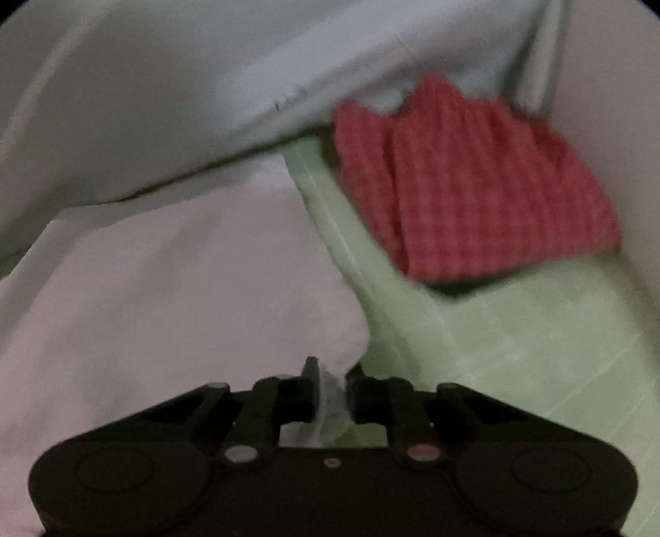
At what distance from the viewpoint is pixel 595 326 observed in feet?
0.59

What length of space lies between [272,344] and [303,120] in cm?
23.2

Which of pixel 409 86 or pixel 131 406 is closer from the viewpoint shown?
pixel 131 406

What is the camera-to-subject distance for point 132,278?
228 mm

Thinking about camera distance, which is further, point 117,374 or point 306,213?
point 306,213

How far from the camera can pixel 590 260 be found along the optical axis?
0.23 metres

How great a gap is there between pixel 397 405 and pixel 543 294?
19.9cm

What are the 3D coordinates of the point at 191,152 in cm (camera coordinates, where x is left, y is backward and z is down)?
(14.8, -29.4, -12.5)

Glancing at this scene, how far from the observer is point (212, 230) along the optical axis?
260 millimetres

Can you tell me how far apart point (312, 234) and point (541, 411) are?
0.21 meters

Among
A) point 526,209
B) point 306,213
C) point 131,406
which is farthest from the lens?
point 306,213

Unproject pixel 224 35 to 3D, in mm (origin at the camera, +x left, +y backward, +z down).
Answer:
(91, -201, -201)

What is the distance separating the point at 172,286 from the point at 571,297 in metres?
0.32

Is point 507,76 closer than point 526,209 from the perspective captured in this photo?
No

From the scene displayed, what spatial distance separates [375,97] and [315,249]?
174mm

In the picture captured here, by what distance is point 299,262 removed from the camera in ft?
0.75

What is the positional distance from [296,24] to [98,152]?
0.23 metres

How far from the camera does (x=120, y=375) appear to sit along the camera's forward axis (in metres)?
0.17

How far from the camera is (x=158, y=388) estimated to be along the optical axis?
16.2 centimetres

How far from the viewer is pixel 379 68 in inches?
9.97

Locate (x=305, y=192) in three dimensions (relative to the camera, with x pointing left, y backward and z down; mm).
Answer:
(24, -294, -73)

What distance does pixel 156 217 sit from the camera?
0.916 ft

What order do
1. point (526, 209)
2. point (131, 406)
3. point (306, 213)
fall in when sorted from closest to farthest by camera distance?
point (131, 406), point (526, 209), point (306, 213)
